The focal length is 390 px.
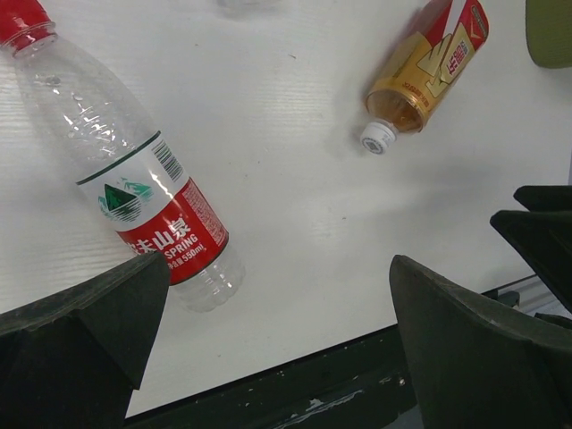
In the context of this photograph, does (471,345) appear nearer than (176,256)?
Yes

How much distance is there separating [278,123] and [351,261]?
0.569ft

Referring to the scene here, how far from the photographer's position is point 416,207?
47.8 centimetres

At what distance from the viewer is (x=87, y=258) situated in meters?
0.287

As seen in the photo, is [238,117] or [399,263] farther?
[238,117]

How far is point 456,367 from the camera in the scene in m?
0.088

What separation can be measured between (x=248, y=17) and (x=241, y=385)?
0.338 m

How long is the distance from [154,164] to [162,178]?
0.40 inches

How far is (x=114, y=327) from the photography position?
108 millimetres

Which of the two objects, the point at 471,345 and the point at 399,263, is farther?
the point at 399,263

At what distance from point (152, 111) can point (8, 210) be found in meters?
0.119

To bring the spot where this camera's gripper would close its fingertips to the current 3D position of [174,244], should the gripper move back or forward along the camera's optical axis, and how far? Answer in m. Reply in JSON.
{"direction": "forward", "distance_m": 0.108}

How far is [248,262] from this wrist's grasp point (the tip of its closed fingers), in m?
0.216

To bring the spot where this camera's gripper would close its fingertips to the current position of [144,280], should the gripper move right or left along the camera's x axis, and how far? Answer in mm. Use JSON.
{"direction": "left", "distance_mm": 43}

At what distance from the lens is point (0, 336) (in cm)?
7.0

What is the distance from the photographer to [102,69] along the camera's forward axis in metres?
0.241

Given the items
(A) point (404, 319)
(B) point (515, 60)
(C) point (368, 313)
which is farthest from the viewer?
(B) point (515, 60)

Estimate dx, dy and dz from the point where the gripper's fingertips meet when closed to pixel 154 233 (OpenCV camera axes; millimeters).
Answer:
(-82, -6, 102)

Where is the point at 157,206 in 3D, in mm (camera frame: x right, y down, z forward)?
(-82, -5, 247)

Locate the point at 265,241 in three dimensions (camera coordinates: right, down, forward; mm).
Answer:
(-19, 26, 368)

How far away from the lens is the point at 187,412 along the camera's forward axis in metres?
0.347

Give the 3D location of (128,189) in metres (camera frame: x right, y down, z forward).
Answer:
(-0.097, -0.015, 0.238)

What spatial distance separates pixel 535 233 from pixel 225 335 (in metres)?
0.265

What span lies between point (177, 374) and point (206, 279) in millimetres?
122

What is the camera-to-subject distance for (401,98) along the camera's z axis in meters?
0.366

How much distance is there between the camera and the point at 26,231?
264 mm

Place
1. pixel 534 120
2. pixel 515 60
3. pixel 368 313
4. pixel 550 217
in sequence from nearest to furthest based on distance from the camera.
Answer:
pixel 550 217, pixel 368 313, pixel 515 60, pixel 534 120
